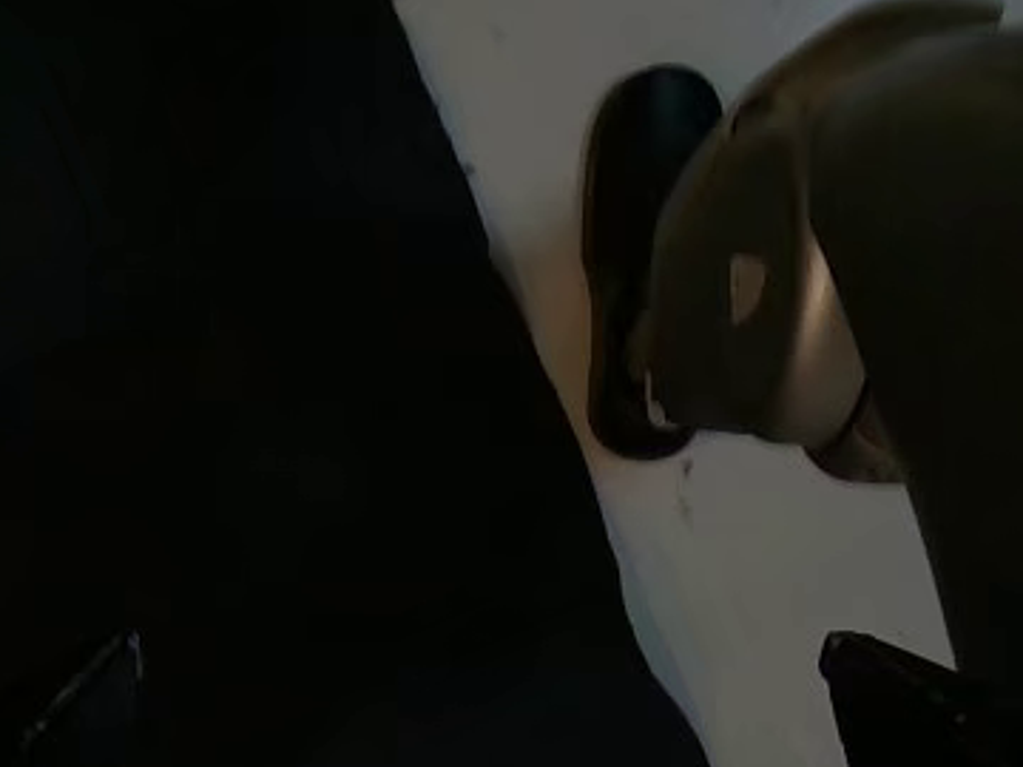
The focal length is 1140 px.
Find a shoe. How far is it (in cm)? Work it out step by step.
Position in the image: (655, 123)
Endpoints: (626, 455), (658, 70)
Apparent span = √((658 - 626)² + (455 - 70)²) = 386 px
Physical span ≈ 18.2 cm
Depth = focal length × physical span / apparent span = 1140 × 18.2 / 386 = 53.8 cm
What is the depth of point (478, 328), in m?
0.551
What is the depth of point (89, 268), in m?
0.536
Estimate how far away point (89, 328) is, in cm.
54.3
